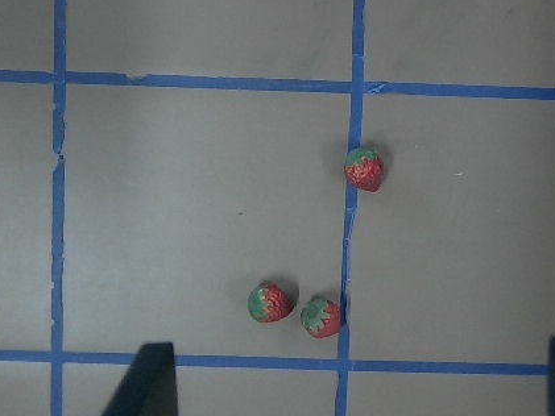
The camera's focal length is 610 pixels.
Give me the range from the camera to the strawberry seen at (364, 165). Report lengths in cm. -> 48.0 centimeters.
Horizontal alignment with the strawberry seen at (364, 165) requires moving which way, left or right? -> Right.
